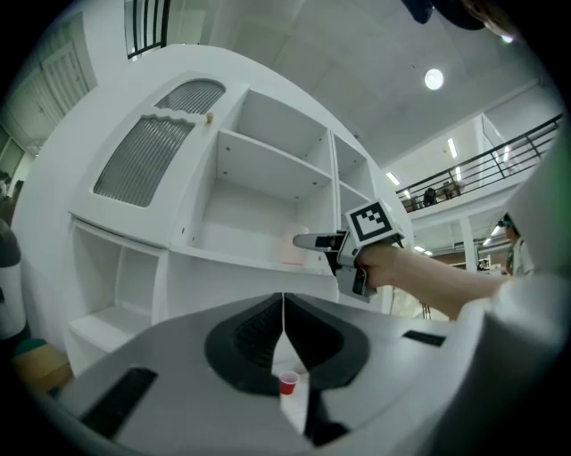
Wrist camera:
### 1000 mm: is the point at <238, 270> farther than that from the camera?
Nope

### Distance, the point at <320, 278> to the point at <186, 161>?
Around 67.6 cm

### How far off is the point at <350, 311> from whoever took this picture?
Around 7.0 cm

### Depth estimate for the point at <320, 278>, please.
Around 62.6 cm

